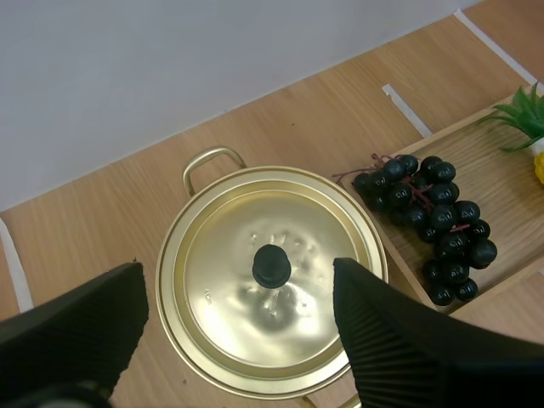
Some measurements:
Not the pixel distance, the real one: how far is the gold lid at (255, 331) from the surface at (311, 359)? approx. 4 cm
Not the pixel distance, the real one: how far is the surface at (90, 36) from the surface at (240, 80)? approx. 16 cm
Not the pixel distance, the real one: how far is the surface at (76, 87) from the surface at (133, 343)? approx. 25 cm
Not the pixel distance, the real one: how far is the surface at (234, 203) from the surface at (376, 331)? approx. 20 cm
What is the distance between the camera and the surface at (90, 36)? approx. 24 cm
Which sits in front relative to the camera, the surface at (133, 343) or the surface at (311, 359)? the surface at (133, 343)
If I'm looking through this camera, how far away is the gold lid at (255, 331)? approx. 23 cm
